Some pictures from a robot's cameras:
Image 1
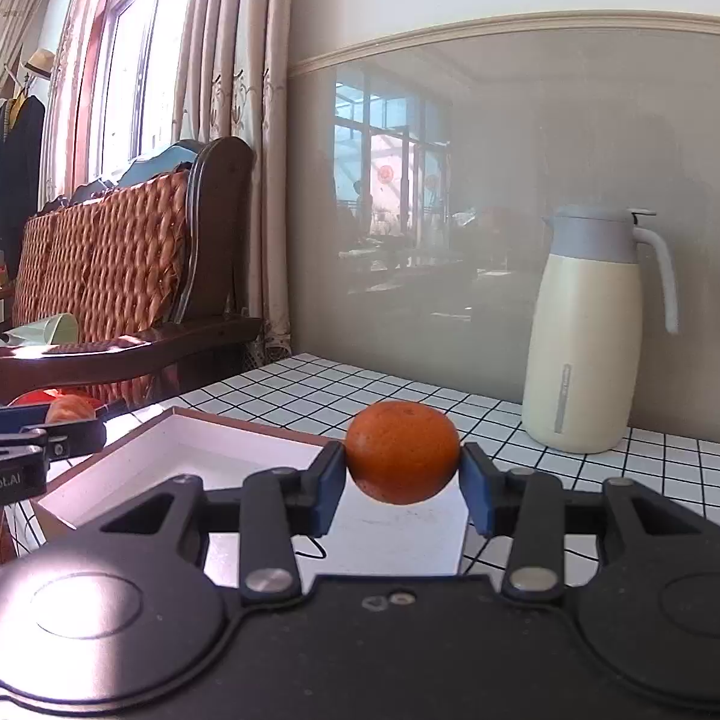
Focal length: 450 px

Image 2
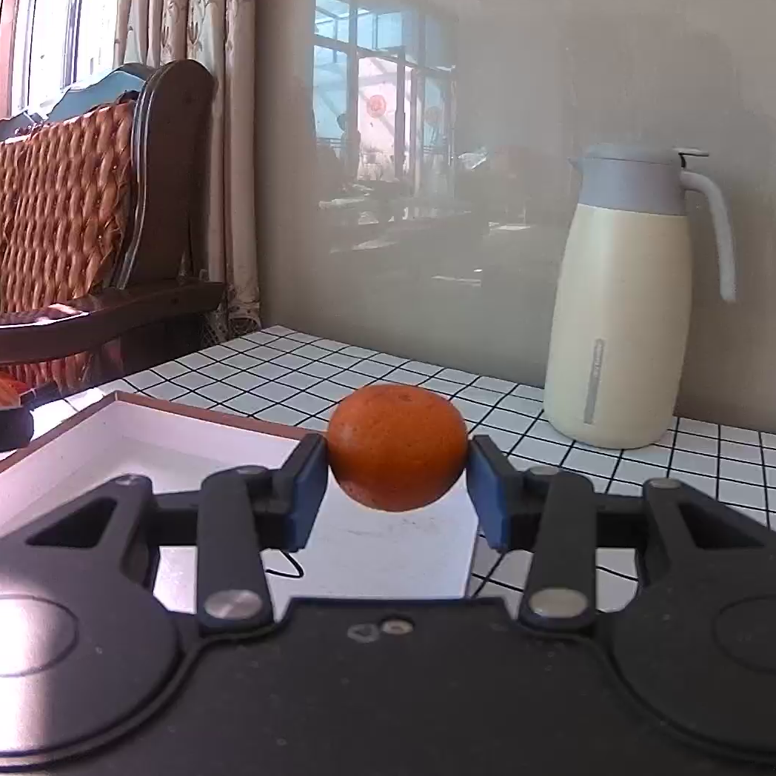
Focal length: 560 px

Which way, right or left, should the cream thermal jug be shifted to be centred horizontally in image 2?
left
